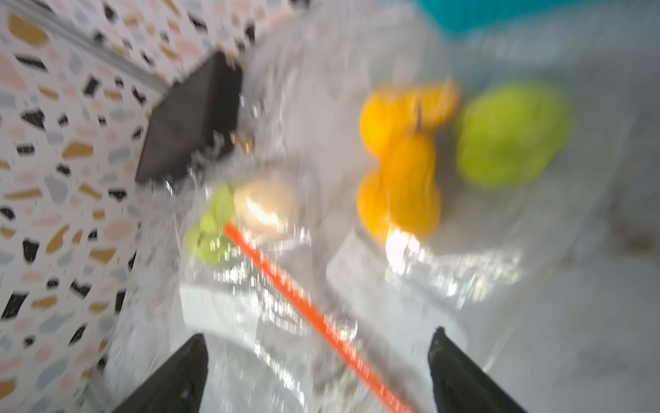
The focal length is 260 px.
how far away is the orange zip @ column 314, row 310 from the surface at column 539, row 187
[1] 0.456 m
[2] 0.952 m
[3] 0.104 m
[4] 0.218 m
Answer: [4] 0.218 m
Can you tell how far the surface at column 149, row 248 is from the camera?
[1] 0.304 m
[2] 0.157 m
[3] 1.141 m
[4] 0.589 m
Answer: [4] 0.589 m
What is the depth value of the orange zip @ column 314, row 310?
[1] 0.264 m
[2] 0.135 m
Answer: [1] 0.264 m
Give me the depth of the surface at column 428, row 327.
[1] 0.225 m
[2] 0.131 m
Answer: [1] 0.225 m
Is the gap between the camera and the surface at column 539, row 187 smaller than 0.09 m?
[1] No
[2] Yes
Answer: [1] No
So how much further back is the surface at column 320, row 206 than the surface at column 611, row 288, then?
[1] 0.151 m
[2] 0.308 m
Answer: [1] 0.151 m
What is the distance between the camera and the surface at column 335, row 354?
[1] 0.534 m
[2] 1.069 m
[3] 0.266 m
[4] 2.143 m
Answer: [3] 0.266 m
Compute the depth of the surface at column 381, row 403 in camera coordinates.
[1] 0.232 m
[2] 0.912 m
[3] 1.809 m
[4] 0.460 m
Answer: [1] 0.232 m
